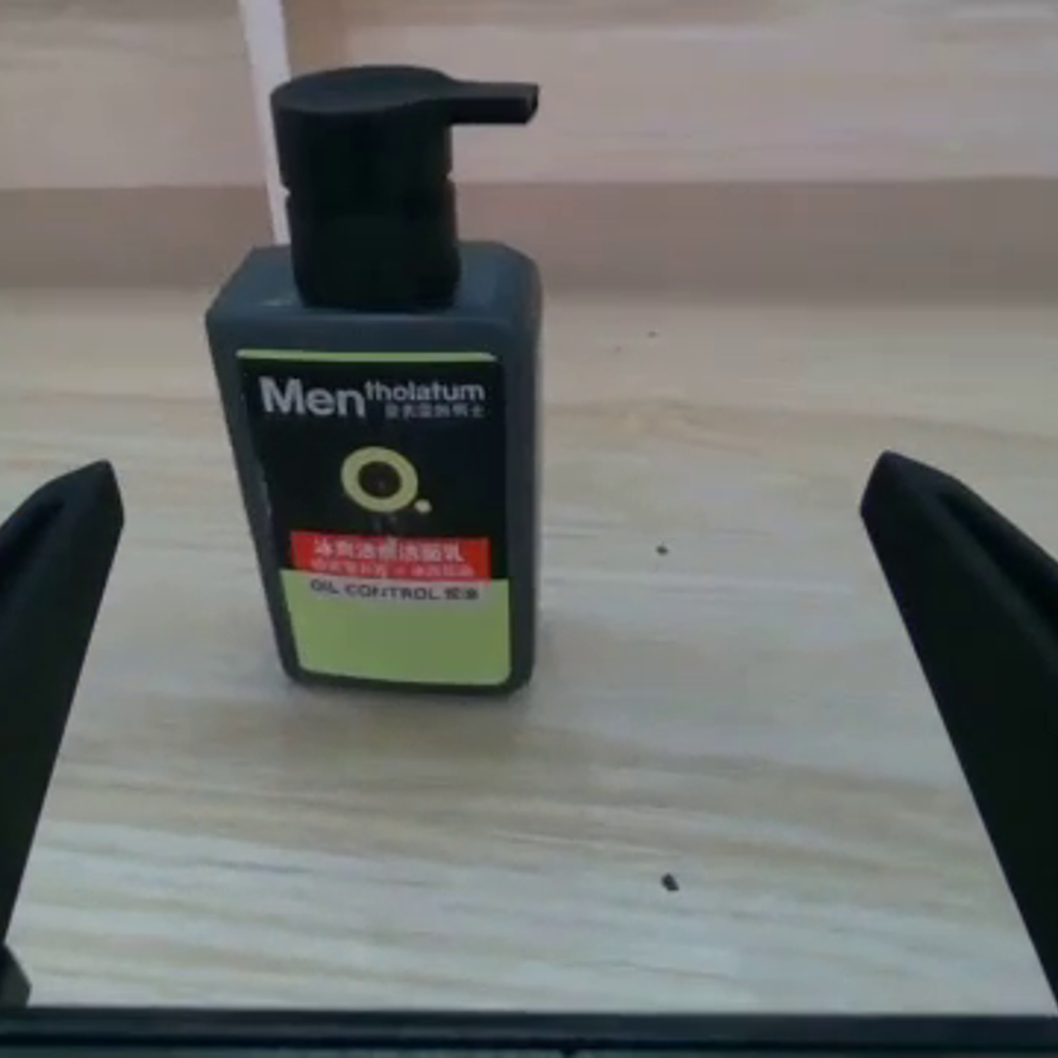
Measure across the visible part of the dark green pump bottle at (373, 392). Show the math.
Physical size ≈ 14.0 cm
Edges: (373, 69), (373, 686)
Size in pixels = 686 - 69 = 617 px
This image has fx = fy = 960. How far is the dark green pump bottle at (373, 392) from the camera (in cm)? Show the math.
Distance from the camera = focal length * physical size / size in pixels = 960 * 14.0 / 617 = 21.8 cm
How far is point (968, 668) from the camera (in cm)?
9.8
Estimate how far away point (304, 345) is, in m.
0.189
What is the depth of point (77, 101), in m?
0.542
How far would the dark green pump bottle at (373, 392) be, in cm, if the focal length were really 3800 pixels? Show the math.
Distance from the camera = focal length * physical size / size in pixels = 3800 * 14.0 / 617 = 86.2 cm
